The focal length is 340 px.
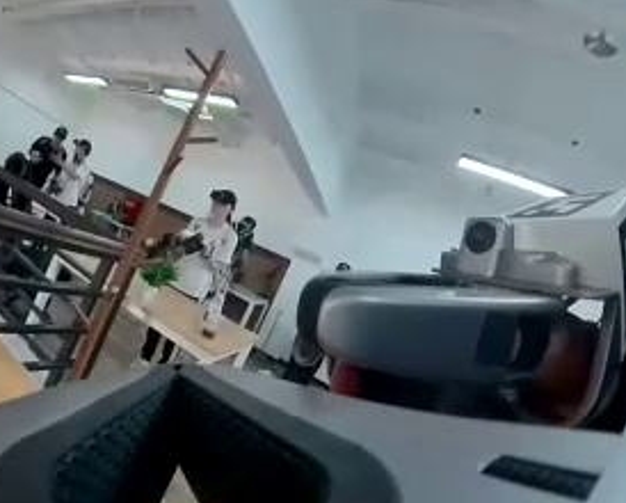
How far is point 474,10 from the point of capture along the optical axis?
7.204ft

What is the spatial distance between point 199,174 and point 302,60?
3244mm

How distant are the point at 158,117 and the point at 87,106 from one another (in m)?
1.683

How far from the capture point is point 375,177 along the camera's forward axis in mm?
4737

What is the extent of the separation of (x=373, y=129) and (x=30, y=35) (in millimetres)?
5600

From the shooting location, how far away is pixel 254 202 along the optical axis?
188.81 inches

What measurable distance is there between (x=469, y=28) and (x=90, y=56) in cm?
512.3

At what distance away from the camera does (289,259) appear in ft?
15.326

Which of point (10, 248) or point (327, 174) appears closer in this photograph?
point (10, 248)

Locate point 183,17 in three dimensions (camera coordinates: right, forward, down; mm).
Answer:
(-1227, 3026, -2541)

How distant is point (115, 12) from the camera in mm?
3095

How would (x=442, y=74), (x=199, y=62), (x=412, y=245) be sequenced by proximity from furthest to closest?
(x=412, y=245) > (x=442, y=74) > (x=199, y=62)

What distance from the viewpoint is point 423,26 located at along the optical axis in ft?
8.448

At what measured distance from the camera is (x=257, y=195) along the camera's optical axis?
4.811 metres

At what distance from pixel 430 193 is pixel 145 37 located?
4.234 meters

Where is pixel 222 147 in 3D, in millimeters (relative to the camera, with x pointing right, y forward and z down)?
(-1289, 4907, -1556)

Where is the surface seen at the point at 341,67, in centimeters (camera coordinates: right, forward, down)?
(33.1, 288.6, -158.1)

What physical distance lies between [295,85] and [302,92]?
14.7 centimetres

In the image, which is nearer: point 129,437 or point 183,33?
point 129,437

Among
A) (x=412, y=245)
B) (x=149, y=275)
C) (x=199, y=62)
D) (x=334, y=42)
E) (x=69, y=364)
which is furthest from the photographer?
(x=412, y=245)

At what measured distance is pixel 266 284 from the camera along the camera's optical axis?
471.8 centimetres

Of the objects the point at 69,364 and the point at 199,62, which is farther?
the point at 69,364

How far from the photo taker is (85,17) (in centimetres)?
320.7
